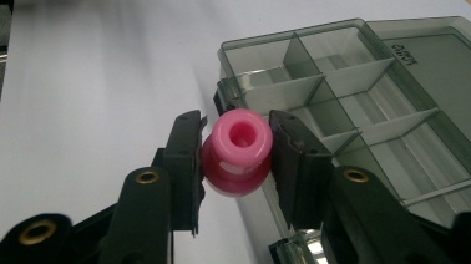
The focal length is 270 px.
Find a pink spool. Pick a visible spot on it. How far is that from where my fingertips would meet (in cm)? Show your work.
Where the fingertips would meet: pixel (232, 135), depth ≈ 11.2 cm
Pink spool: pixel (237, 151), depth ≈ 8.3 cm
Forward = object depth - fingertip depth = 8.3 - 11.2 = -2.9 cm
Right of the fingertips ≈ -0.1 cm
Down from the fingertips ≈ 0.3 cm
Distance = √(forward² + right² + down²) = √((-2.9)² + (-0.1)² + 0.3²) = 2.9 cm
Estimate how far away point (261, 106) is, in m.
0.207
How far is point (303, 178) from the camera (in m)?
0.072
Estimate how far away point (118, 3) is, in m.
0.295
